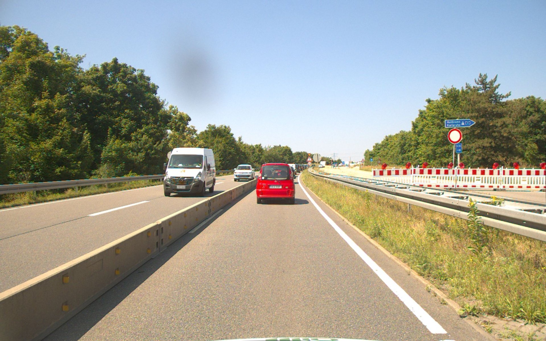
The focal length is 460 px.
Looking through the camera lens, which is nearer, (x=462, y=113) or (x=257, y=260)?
(x=257, y=260)

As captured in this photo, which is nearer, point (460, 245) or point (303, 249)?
point (460, 245)

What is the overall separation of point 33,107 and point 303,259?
28.8 m

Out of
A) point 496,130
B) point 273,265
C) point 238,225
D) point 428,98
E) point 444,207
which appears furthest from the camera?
point 428,98

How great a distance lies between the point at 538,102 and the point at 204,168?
55.7m

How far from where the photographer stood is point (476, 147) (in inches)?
2241

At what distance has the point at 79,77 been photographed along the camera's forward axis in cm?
4553

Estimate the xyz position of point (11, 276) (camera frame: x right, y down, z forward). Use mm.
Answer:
(-3669, 1438, 6339)

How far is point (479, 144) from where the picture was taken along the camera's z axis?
5517 centimetres

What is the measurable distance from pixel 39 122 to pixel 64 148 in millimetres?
2234

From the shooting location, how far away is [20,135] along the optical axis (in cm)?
2968

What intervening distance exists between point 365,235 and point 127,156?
38.3 metres

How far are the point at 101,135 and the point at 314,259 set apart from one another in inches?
1672

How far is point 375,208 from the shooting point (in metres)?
12.9

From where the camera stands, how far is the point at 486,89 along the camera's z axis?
54988mm

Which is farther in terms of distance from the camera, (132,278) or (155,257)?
(155,257)

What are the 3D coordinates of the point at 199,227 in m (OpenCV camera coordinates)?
(-1.98, 1.44, 11.69)

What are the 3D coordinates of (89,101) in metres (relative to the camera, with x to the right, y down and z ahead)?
(-19.33, -6.49, 47.13)

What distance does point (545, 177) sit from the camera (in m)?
26.8

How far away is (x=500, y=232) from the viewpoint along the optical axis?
7.28m

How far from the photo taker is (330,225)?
12.2 meters

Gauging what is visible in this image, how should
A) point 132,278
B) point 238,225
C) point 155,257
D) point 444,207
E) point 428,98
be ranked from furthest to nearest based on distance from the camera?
point 428,98 → point 238,225 → point 444,207 → point 155,257 → point 132,278

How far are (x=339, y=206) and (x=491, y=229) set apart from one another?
8.54 meters
